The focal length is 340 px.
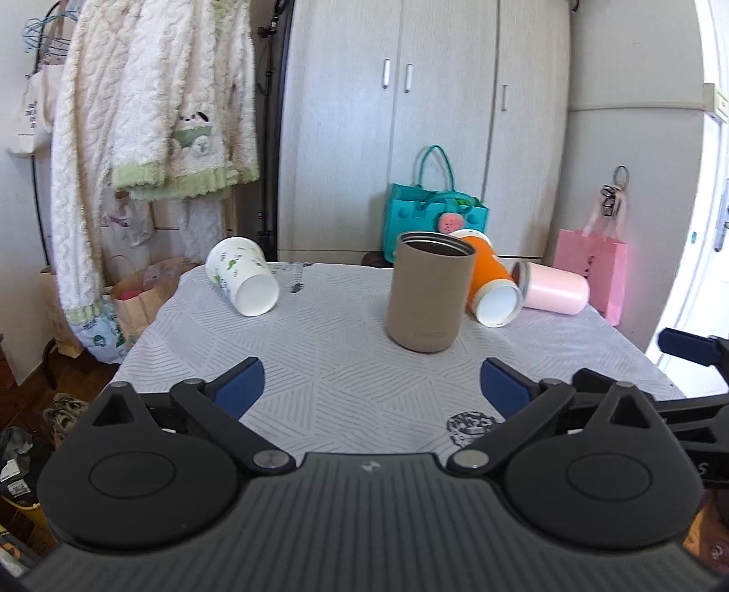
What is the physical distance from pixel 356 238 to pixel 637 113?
1.051m

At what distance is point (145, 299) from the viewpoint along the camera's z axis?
2.723 feet

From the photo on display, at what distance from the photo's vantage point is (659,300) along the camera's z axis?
0.681 m

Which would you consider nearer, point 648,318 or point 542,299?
point 542,299

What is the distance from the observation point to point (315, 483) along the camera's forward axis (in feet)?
0.172

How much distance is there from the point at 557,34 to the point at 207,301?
146.9 centimetres

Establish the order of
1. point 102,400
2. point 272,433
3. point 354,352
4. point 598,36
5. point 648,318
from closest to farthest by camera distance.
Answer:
point 102,400, point 272,433, point 354,352, point 648,318, point 598,36

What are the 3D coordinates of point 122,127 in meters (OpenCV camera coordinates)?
(-0.486, -0.305, 0.487)

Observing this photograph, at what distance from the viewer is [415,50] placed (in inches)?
35.46

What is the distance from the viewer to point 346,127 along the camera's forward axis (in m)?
0.975

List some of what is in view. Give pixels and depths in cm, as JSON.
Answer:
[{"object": "pink paper bag", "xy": [592, 273], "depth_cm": 90.6}, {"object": "table", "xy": [328, 364], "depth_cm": 29.2}, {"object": "rack", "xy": [268, 152], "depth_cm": 100.2}, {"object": "orange paper cup", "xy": [491, 283], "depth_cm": 36.5}, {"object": "pink cup", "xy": [552, 288], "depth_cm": 41.2}, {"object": "teal bag", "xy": [435, 214], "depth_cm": 91.7}]

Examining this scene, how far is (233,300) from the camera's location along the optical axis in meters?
0.335

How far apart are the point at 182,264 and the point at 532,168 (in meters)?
1.284

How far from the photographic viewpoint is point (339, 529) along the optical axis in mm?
42

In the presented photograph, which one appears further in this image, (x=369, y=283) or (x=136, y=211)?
(x=136, y=211)

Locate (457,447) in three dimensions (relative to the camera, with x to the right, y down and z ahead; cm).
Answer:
(6.3, 11.8, 21.6)

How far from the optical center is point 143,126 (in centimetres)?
49.1

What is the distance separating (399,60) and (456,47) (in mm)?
211
